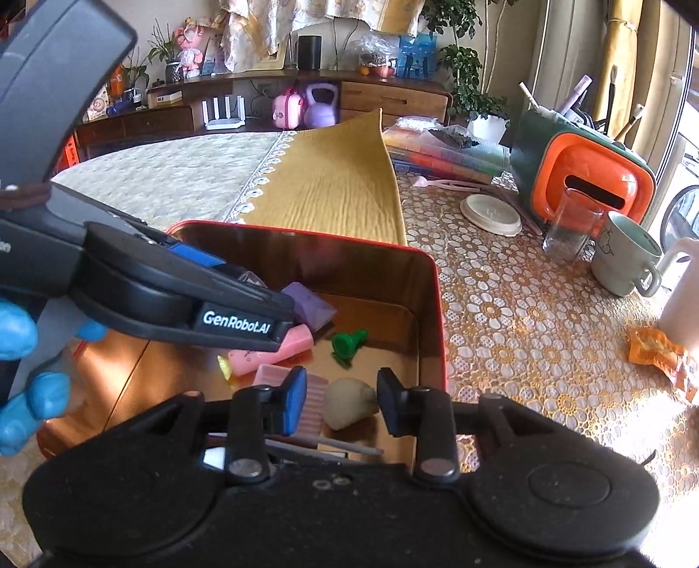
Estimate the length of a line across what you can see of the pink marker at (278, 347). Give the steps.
Physical size ≈ 5.2 cm
Opposite edges: (230, 365), (312, 335)
Size in pixels = √((312 - 230)² + (365 - 335)²) = 87 px
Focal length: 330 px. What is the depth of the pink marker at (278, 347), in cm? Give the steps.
Depth = focal length × physical size / size in pixels = 330 × 5.2 / 87 = 19.7 cm
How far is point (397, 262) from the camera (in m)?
0.20
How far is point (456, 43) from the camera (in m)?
1.17
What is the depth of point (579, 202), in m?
0.30
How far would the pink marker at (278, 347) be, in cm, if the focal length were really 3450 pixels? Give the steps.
Depth = focal length × physical size / size in pixels = 3450 × 5.2 / 87 = 206.2 cm
